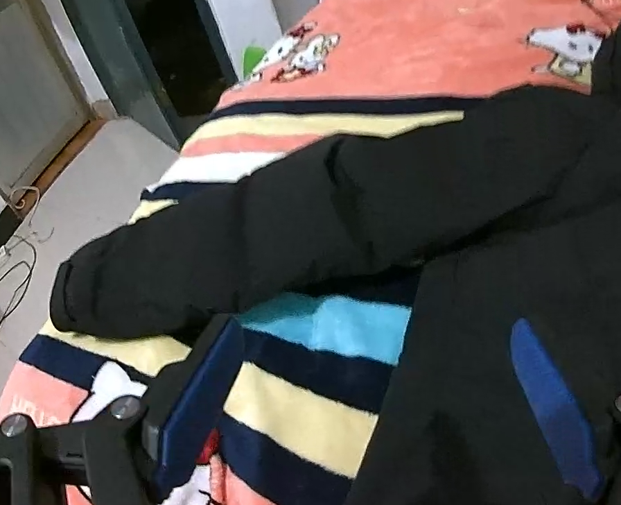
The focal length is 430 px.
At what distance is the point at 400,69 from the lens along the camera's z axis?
512 mm

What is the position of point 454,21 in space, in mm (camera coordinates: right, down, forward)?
(226, -376, 590)

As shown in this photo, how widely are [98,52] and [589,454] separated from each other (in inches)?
74.87

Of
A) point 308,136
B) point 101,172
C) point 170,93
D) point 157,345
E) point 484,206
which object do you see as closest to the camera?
point 484,206

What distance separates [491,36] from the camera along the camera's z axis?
1.721 feet

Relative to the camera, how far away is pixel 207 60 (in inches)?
56.38

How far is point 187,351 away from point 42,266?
1.32 metres

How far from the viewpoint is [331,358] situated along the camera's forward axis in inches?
11.26

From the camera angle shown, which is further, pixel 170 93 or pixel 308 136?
pixel 170 93

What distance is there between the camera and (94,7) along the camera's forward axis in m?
1.14

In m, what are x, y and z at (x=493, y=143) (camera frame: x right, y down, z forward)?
(0.144, -0.085, 0.307)

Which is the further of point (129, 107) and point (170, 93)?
point (129, 107)

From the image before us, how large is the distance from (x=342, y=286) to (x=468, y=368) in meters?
0.13

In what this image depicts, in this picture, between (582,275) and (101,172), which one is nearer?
(582,275)

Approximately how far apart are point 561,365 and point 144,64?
135.9 cm

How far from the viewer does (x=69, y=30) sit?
1.54 m

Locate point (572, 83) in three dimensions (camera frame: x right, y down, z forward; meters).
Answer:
(0.310, -0.199, 0.409)

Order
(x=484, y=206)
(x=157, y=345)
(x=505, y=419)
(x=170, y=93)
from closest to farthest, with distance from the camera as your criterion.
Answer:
1. (x=505, y=419)
2. (x=484, y=206)
3. (x=157, y=345)
4. (x=170, y=93)

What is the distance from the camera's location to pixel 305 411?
0.26m

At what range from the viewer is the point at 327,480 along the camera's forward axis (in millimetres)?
221

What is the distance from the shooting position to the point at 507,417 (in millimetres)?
190

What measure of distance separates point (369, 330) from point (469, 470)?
0.13 m

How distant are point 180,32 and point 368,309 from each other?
140.4cm
